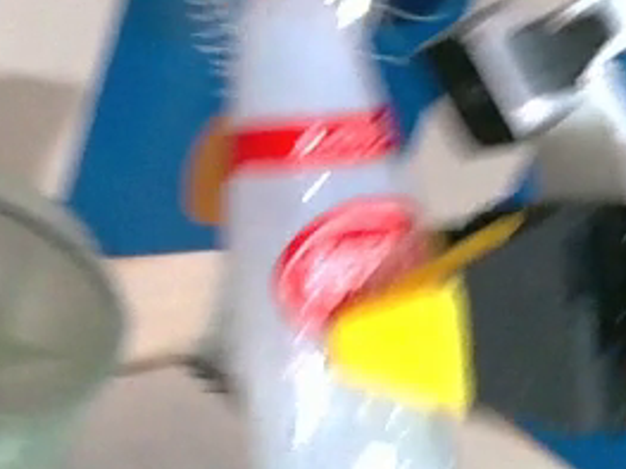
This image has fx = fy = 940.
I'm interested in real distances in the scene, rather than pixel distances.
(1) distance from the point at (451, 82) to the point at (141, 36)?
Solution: approx 53.2 centimeters
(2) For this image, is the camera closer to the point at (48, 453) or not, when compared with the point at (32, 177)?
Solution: yes
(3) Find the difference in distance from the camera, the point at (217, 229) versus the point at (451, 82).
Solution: Estimated 69.9 centimeters.
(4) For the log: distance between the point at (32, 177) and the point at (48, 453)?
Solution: About 43.0 centimeters apart.
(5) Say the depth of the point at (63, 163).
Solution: The point at (63, 163) sits about 79.0 centimeters away.
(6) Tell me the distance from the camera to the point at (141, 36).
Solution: Maybe 78.7 centimeters.
